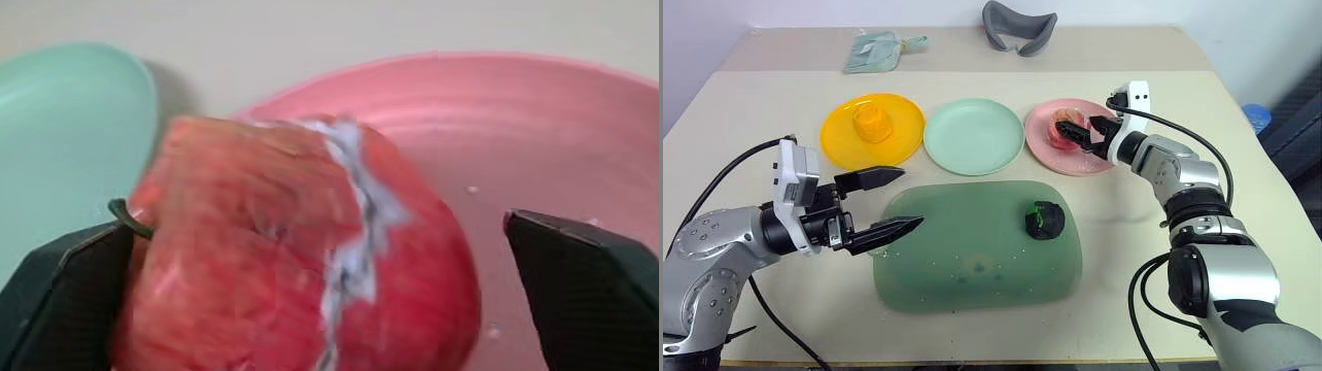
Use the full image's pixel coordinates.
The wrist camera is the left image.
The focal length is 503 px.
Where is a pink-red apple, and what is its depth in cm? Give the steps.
Location: (288, 323)
Edge pixels: (129, 298), (479, 298)
Size in the image = 479 - 129 = 350 px
Physical size ≈ 6.1 cm
Distance from the camera = focal length · physical size / size in the image = 503 · 6.1 / 350 = 8.8 cm
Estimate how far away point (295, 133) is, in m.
0.10
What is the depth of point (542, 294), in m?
0.09
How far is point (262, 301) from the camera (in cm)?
8.2
